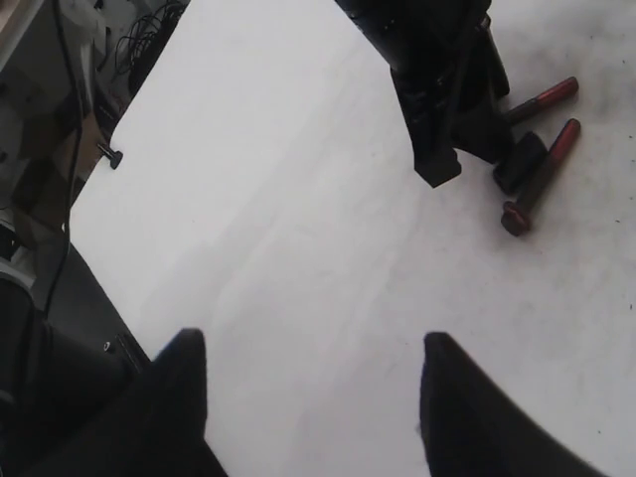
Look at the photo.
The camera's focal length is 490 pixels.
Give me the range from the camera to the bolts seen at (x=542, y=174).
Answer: I'd say 300 millimeters.
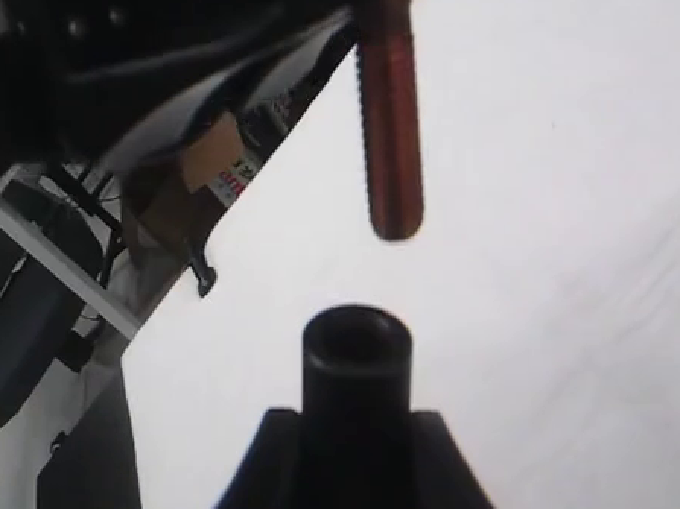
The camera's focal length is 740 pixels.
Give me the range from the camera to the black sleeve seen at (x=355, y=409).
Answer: I'd say 95 millimeters.
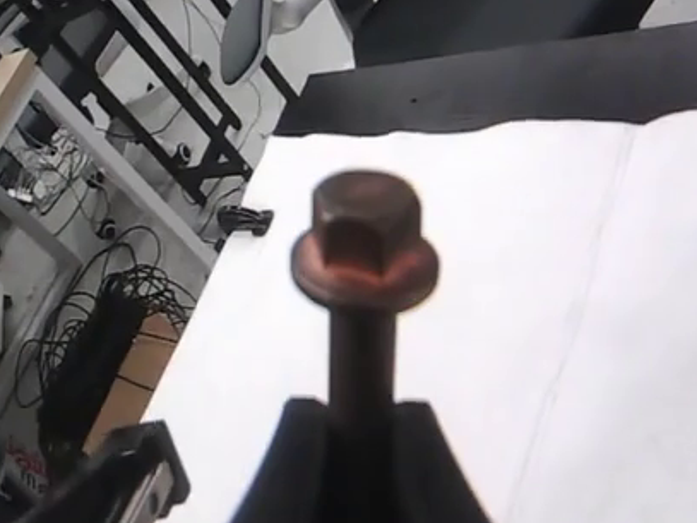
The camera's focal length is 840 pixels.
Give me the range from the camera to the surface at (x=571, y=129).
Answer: I'd say 525 millimeters.
